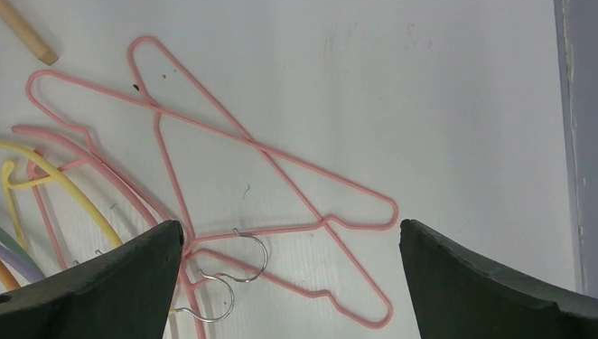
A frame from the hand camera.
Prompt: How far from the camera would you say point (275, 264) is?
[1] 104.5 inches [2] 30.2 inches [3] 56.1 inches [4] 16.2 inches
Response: [4] 16.2 inches

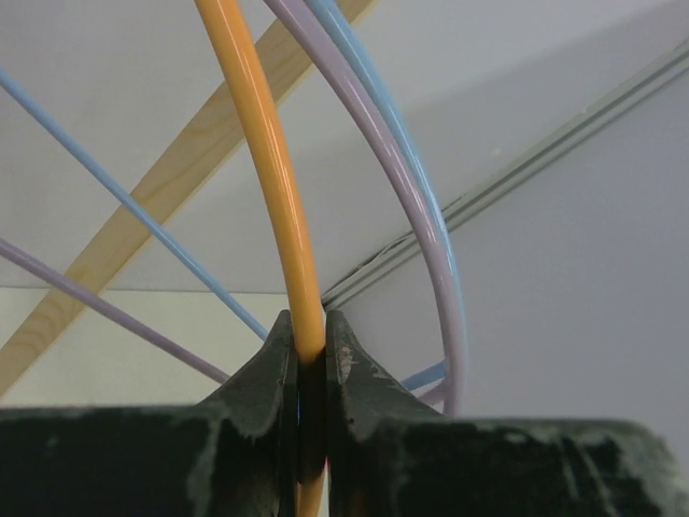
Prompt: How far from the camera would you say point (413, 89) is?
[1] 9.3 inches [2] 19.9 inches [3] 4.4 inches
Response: [2] 19.9 inches

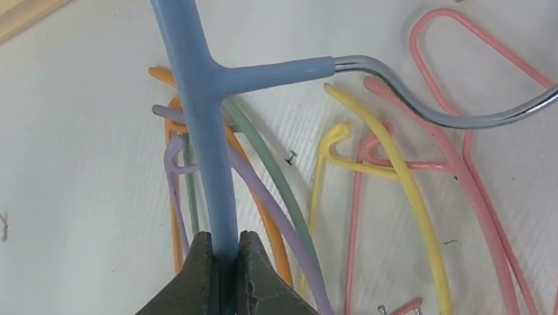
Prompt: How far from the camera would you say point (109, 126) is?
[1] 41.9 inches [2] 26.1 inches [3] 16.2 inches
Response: [3] 16.2 inches

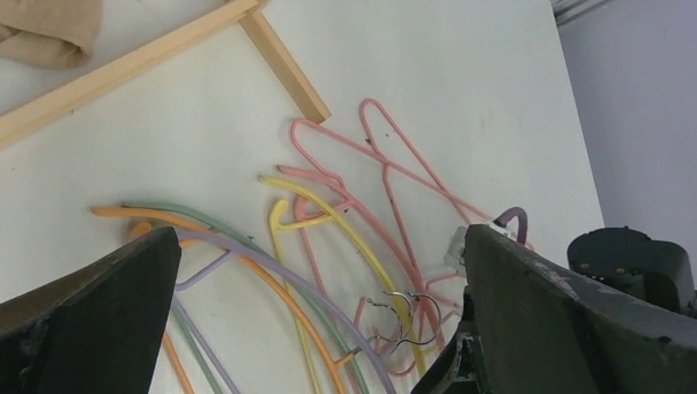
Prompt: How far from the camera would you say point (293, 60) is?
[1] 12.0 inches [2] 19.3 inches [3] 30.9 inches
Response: [2] 19.3 inches

